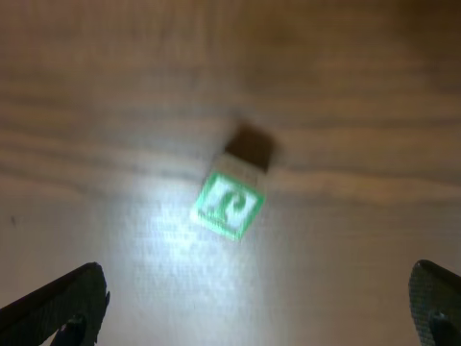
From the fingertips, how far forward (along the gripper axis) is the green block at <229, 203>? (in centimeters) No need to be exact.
6
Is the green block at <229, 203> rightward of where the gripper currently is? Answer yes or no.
No.
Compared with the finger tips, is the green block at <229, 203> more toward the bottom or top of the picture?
Top.
